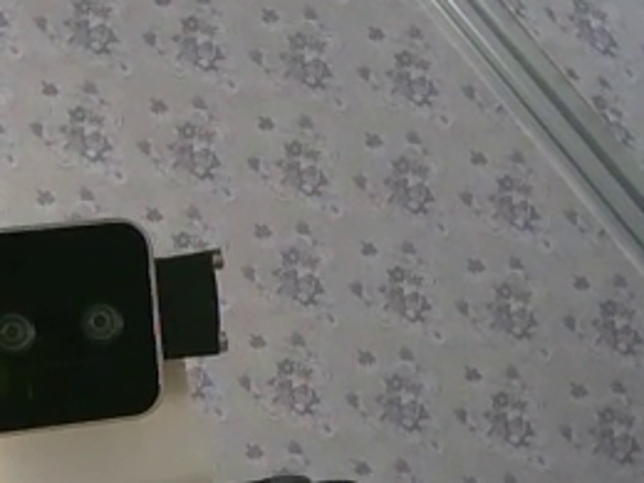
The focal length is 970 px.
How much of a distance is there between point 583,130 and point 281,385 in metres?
0.311

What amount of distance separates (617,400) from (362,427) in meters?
0.208

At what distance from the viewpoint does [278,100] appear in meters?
0.804

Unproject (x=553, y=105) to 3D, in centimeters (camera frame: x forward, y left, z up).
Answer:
(82.3, -17.8, 10.4)

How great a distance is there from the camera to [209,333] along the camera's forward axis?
212 millimetres

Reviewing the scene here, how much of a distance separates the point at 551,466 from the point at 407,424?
0.396 ft

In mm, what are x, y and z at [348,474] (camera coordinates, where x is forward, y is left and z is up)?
(763, -21, -184)

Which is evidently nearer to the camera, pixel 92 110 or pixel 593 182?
pixel 92 110

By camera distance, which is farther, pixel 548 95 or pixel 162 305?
pixel 548 95

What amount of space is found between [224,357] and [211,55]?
24.3cm

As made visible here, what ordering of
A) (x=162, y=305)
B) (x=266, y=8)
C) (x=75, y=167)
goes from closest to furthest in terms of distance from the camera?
1. (x=162, y=305)
2. (x=75, y=167)
3. (x=266, y=8)

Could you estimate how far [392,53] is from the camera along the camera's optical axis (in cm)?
82.7

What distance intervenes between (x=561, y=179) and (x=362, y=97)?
0.569ft

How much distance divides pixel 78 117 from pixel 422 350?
13.04 inches

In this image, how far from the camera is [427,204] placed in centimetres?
81.3

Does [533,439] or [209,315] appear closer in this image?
[209,315]

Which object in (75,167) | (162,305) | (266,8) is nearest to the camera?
(162,305)

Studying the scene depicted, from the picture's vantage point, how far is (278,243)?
0.784m

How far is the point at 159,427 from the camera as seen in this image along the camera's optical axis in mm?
203

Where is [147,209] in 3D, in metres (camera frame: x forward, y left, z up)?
(0.767, 0.139, 0.026)

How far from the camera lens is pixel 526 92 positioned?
82.4 centimetres

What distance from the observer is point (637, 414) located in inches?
32.14

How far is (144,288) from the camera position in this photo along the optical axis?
201mm
